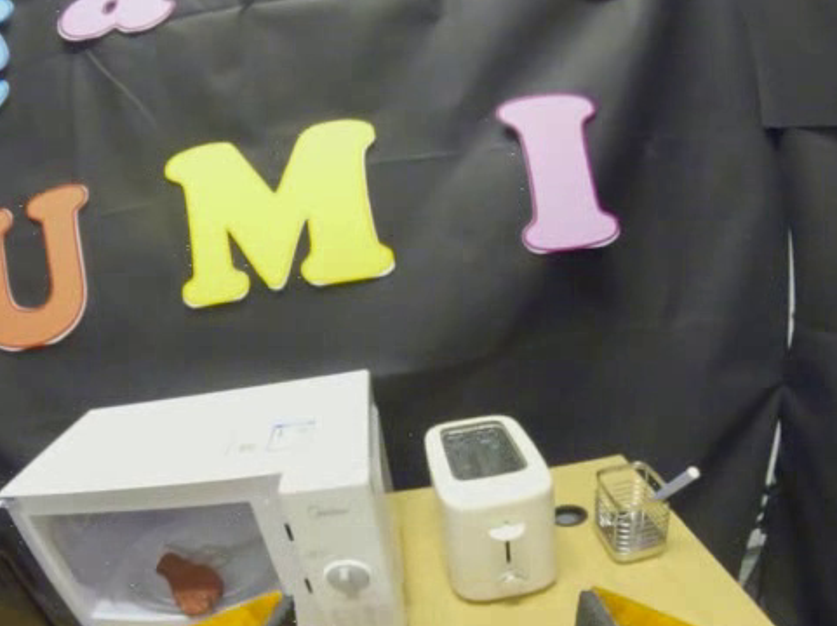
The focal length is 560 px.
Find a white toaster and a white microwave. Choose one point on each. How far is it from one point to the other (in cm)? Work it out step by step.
White toaster: pixel (488, 466), depth ~ 60.8 cm
White microwave: pixel (202, 501), depth ~ 47.2 cm
Offset in the image plane ~ 27.5 cm
Depth offset = 60.8 - 47.2 = 13.6 cm
Distance = sqrt(offset in the image plane**2 + depth offset**2) = sqrt(27.5**2 + 13.6**2) = 30.7 cm
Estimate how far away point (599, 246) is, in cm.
88.2
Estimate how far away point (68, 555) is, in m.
0.52
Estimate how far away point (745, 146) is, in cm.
80.8
